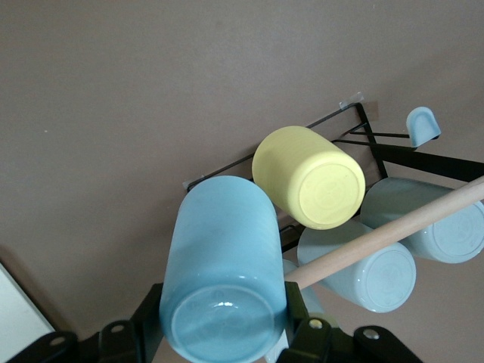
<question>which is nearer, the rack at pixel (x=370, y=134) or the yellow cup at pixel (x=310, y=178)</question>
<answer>The yellow cup</answer>
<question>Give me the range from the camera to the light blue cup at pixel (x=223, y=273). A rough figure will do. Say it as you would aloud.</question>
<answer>One hundred twenty-two millimetres</answer>
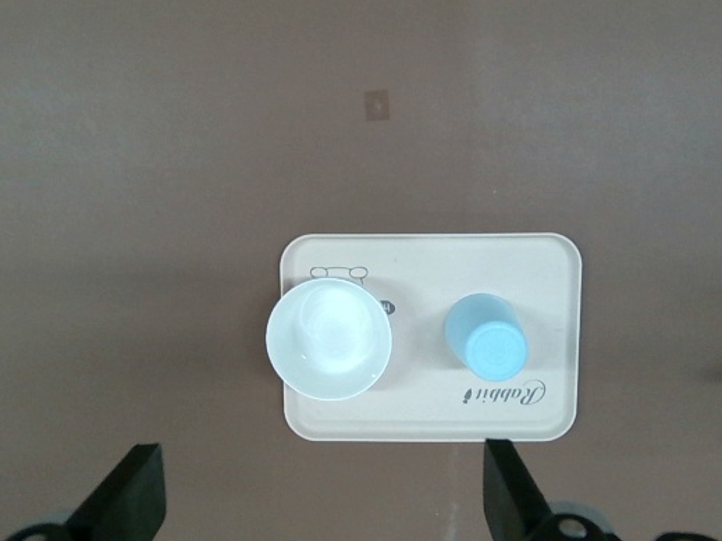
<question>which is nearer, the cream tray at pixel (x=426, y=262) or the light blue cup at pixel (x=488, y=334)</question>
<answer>The light blue cup</answer>
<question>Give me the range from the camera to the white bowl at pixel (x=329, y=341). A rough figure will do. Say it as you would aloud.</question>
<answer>Five hundred fifty-two millimetres</answer>
